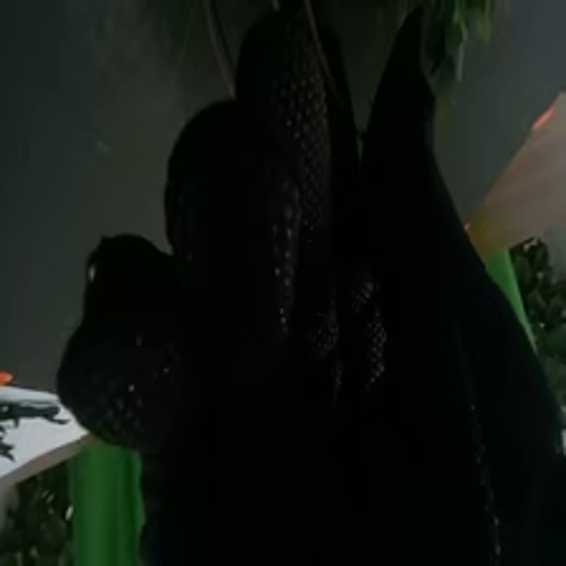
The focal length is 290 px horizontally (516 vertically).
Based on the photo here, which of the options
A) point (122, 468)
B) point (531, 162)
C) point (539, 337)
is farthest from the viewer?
point (539, 337)

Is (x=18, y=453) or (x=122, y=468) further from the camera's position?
(x=122, y=468)

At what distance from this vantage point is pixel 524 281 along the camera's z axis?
7.693 ft

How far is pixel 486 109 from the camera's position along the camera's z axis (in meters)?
0.200

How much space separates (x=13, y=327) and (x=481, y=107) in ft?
1.060

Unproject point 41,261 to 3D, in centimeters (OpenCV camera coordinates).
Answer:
(-13.7, -0.6, 15.9)

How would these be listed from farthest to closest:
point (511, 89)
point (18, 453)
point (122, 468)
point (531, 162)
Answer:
point (122, 468) > point (18, 453) > point (531, 162) > point (511, 89)

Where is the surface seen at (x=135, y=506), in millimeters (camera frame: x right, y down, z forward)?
(-680, 572, 1278)

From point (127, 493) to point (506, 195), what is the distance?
1.496m

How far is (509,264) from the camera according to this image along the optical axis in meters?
1.164

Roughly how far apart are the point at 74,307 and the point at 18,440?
214 mm

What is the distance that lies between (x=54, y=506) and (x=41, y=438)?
294.1 cm

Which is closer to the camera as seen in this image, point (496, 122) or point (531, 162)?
point (496, 122)

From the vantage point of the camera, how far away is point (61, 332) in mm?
206

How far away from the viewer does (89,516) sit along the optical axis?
124.6 cm

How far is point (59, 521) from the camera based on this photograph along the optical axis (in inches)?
96.87

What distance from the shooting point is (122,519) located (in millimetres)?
1264

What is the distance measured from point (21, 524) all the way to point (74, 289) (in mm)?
3314

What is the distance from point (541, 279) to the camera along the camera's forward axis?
7.716 feet

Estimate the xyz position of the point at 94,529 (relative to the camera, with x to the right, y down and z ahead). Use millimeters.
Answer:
(-837, 612, 1238)

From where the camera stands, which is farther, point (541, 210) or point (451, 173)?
point (541, 210)

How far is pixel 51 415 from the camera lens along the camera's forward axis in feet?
0.968

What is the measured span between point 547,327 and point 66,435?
3053 millimetres
